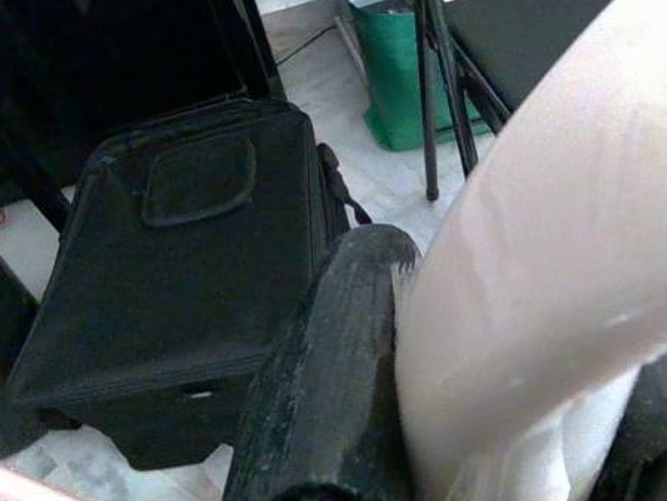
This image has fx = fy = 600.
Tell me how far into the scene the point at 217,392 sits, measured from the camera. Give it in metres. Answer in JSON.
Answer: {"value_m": 0.697}
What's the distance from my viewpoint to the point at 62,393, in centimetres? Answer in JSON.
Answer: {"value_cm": 69.1}
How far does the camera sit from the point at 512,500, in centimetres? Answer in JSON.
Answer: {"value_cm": 5.9}
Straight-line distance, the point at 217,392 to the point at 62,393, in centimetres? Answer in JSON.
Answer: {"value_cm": 16.6}
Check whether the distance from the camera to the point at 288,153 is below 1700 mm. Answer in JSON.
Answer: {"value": true}
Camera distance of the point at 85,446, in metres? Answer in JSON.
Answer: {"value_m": 0.932}
